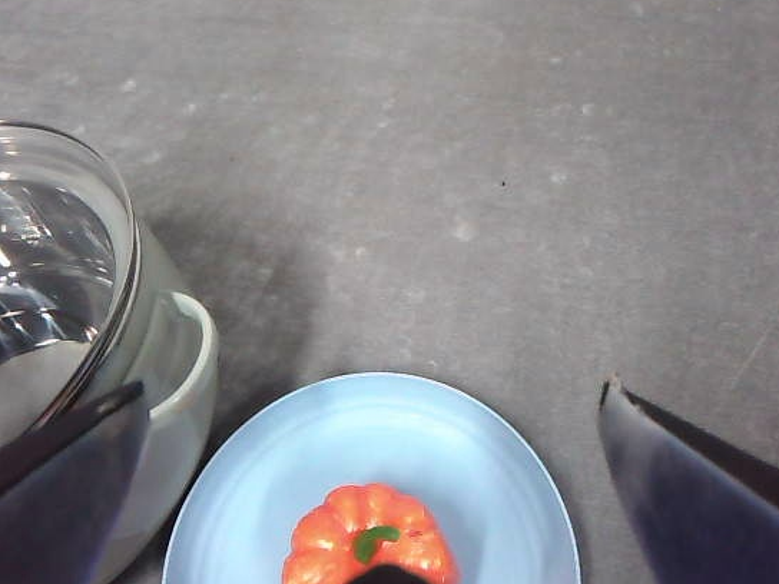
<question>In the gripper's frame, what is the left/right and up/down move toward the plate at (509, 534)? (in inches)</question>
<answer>right: 2.6, down: 6.6</answer>
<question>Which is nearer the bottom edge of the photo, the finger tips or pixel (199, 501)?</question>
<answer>pixel (199, 501)</answer>
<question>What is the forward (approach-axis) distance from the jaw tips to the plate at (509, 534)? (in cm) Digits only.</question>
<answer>14.2</answer>
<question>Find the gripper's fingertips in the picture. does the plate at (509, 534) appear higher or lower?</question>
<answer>lower</answer>
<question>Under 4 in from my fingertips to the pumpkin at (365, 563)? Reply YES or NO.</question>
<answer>NO</answer>
